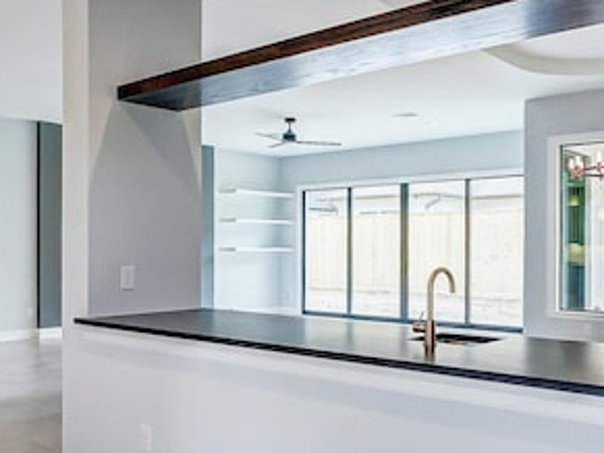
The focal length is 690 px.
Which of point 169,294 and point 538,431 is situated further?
point 169,294

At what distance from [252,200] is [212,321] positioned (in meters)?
8.57

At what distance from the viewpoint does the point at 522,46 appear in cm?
590

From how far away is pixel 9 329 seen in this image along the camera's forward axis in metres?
9.09

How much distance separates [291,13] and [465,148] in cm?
556

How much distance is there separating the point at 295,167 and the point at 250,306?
253cm

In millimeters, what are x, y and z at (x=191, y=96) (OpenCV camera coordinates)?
(-526, -624, 3337)

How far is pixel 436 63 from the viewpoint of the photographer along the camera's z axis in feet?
18.9

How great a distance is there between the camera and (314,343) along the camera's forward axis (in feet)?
8.28

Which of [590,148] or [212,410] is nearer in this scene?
[212,410]

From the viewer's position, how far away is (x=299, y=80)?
307cm

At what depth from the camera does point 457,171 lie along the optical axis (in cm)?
983

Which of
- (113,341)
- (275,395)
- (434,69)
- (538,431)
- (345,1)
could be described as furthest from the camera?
(434,69)

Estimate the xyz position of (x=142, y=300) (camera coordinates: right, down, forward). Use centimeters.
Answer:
(-82, 38, 358)

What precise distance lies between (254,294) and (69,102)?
8531mm

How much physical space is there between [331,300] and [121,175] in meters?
8.53

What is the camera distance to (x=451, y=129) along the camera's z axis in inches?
360

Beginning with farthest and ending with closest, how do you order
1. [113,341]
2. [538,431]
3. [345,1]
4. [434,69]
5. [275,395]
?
[434,69] > [345,1] > [113,341] > [275,395] > [538,431]

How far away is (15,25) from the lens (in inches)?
207

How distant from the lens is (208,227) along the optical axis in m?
11.0

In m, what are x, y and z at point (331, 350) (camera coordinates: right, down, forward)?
(0.10, 0.43, 2.39)

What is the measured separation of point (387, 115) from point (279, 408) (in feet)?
19.6

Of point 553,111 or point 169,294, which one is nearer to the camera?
point 169,294
